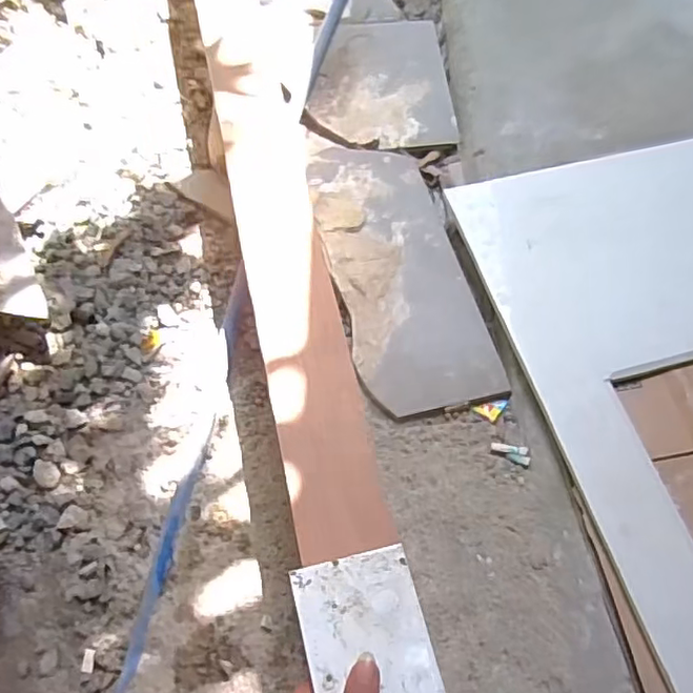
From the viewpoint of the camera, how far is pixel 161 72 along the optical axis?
48.25 inches

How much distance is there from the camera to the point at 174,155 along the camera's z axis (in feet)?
3.53

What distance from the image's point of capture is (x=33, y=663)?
0.65 m

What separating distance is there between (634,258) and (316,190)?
446 millimetres

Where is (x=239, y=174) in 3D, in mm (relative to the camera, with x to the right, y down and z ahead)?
(-125, -201, 813)

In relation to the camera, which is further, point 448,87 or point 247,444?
point 448,87

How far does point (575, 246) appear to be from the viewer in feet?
2.71

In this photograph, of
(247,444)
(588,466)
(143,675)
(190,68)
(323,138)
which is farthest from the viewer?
(190,68)

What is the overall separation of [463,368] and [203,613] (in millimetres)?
412

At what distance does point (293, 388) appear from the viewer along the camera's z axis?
2.086ft

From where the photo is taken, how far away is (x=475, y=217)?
2.893 feet

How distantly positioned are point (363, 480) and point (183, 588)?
0.774 ft

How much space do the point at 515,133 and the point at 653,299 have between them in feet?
1.26

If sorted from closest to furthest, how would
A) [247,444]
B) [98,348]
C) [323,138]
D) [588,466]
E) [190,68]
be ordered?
[588,466] < [247,444] < [98,348] < [323,138] < [190,68]

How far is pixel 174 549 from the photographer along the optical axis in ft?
2.22

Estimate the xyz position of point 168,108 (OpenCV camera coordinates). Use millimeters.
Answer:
(-292, -390, 1160)

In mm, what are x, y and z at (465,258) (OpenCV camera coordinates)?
(165, -115, 881)

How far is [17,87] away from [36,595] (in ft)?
2.91

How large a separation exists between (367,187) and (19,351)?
51.8cm

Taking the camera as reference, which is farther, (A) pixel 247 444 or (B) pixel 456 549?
(A) pixel 247 444

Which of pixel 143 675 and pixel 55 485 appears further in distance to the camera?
pixel 55 485

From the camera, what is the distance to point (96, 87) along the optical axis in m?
1.19

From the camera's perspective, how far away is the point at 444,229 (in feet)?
3.00
